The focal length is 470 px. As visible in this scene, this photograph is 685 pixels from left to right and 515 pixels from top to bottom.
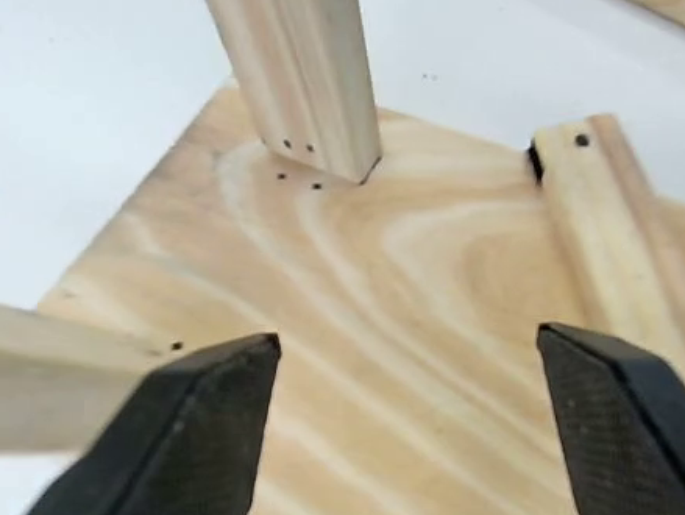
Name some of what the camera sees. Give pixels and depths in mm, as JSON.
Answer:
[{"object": "seat board", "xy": [375, 448], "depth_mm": 139}]

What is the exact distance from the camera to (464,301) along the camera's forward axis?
0.522 feet

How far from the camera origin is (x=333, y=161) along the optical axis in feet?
0.610

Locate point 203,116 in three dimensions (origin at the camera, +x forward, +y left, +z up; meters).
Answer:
(0.226, 0.060, 0.061)

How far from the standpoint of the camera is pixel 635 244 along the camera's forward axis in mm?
142

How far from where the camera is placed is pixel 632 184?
0.154 metres

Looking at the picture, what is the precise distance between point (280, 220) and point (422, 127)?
2.77 inches

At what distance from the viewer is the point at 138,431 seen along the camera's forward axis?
6.0 centimetres

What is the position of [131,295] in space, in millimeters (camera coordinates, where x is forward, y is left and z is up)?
(185, 79, -15)

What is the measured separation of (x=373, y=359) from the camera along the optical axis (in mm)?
154

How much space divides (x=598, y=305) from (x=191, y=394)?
0.122 meters

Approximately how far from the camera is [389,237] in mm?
177

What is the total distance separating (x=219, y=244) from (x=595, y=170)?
139mm

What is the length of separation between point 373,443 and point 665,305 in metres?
0.096

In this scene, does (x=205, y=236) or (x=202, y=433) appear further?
(x=205, y=236)

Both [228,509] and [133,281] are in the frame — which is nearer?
[228,509]

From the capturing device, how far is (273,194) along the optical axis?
7.75 inches
